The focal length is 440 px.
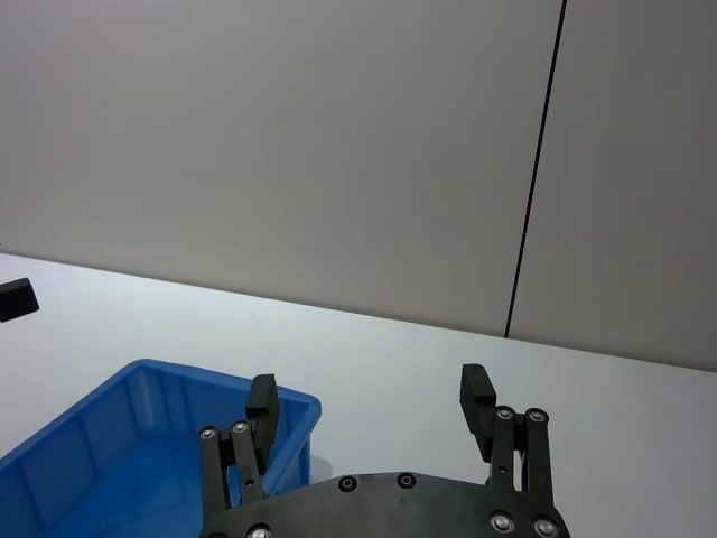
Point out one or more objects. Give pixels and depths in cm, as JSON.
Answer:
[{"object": "box", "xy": [111, 437], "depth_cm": 35.7}]

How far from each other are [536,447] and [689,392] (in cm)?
45.8

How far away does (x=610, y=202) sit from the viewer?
1.544ft

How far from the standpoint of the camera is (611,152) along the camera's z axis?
0.454 meters

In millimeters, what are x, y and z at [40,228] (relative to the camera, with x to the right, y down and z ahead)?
(-548, -73, 760)

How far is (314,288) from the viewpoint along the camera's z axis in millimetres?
631

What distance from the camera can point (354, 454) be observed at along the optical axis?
383 millimetres

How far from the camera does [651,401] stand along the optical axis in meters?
0.452

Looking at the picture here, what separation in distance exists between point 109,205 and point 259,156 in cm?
28.7

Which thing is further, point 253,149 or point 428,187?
point 253,149

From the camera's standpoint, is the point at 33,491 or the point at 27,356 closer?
the point at 33,491

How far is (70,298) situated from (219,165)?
0.292 meters

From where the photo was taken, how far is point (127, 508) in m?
0.326

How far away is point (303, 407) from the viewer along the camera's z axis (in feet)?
1.113

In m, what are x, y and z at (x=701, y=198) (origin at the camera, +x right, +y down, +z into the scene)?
(0.349, -0.072, 0.442)

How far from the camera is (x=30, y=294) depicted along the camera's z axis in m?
0.231

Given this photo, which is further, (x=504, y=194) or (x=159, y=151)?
(x=159, y=151)

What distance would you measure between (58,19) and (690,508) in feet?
2.885
